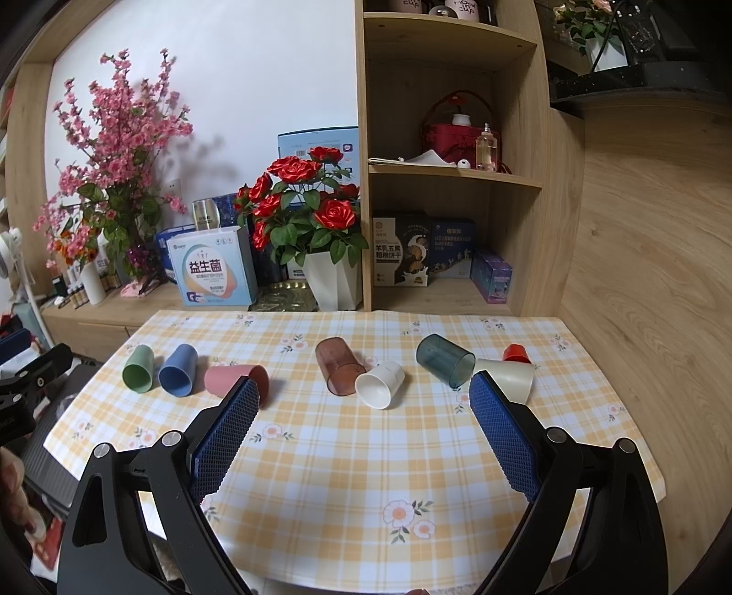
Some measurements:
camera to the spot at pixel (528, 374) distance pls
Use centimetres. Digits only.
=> 39.1
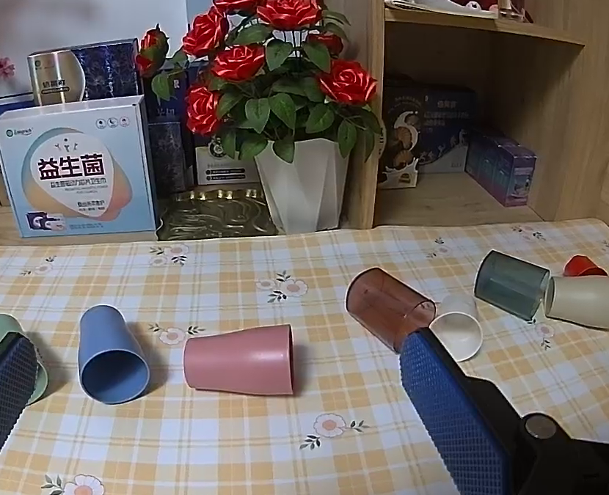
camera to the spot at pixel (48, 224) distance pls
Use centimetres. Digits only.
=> 72.6
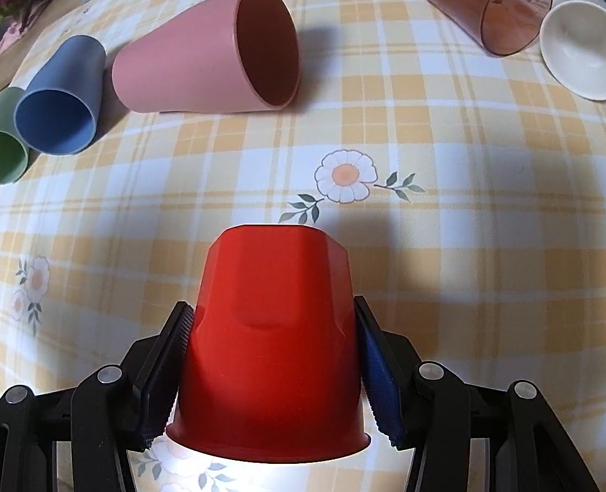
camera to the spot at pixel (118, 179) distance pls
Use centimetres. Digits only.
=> 20.1
